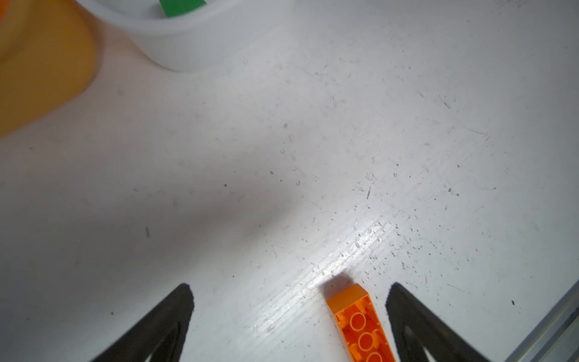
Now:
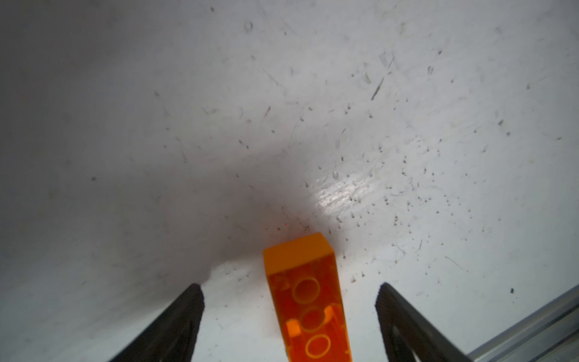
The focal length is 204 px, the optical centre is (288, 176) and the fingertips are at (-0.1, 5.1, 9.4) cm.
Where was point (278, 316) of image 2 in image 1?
[345, 342]
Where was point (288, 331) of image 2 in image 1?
[353, 352]
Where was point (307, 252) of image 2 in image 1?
[352, 297]
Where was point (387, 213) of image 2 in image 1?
[396, 262]
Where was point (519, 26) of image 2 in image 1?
[438, 138]
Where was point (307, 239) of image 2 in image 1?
[350, 289]
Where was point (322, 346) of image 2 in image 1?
[377, 360]
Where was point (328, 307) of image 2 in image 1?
[374, 331]
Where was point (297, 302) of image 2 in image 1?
[354, 330]
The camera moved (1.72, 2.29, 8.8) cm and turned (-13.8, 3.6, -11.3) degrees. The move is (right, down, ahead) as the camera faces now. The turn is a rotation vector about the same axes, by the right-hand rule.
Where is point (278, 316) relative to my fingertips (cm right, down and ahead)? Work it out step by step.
Match in image 1: (345, 342)
Lens distortion: small, but non-square pixels can throw off triangulation
Depth ≈ 9.3 cm
Right of the camera ≈ -0.5 cm
Down from the camera ≈ 6.0 cm
From the fingertips = (right, down, depth) - fingertips = (-0.5, 6.0, 9.3) - (-0.1, 5.1, 9.4) = (-0.4, 0.9, -0.1) cm
If I closed now, would that point be between the fingertips? yes
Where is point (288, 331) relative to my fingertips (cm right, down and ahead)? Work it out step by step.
Match in image 1: (353, 352)
Lens distortion: small, but non-square pixels can throw off triangulation
Depth ≈ 9.6 cm
Right of the camera ≈ 0.0 cm
Down from the camera ≈ 6.8 cm
From the fingertips = (right, down, depth) - fingertips = (0.0, 6.8, 9.6) - (-0.1, 5.1, 9.4) = (0.1, 1.7, 0.2) cm
If I closed now, would that point be between the fingertips? maybe
